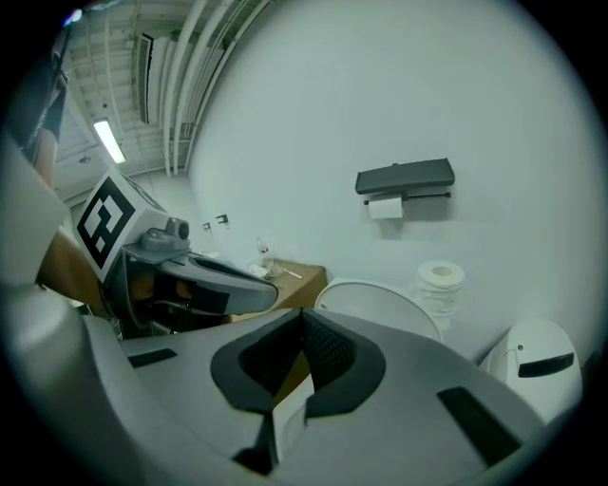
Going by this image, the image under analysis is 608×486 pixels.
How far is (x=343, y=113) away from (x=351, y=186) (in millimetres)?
288

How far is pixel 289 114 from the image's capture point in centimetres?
57.4

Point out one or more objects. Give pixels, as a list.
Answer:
- lid [380, 302]

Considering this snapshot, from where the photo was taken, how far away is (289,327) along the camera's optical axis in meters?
0.09

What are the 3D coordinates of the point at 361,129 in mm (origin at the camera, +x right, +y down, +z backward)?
(203, -392, -413)

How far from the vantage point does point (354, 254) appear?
0.62m

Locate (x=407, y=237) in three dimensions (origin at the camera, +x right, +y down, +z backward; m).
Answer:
(0.367, -0.009, -0.448)

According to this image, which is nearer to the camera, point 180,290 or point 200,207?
point 180,290

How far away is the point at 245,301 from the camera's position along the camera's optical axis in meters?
0.11

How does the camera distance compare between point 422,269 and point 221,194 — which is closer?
point 422,269

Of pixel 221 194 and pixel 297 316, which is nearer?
pixel 297 316

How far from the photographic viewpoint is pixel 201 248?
8.772ft

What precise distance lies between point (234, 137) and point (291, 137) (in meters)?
0.69

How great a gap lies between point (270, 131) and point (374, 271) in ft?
3.00

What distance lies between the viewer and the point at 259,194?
947 millimetres

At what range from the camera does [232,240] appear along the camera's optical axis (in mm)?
1628

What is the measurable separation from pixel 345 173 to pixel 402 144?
9.02 inches

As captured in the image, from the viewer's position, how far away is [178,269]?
0.288ft
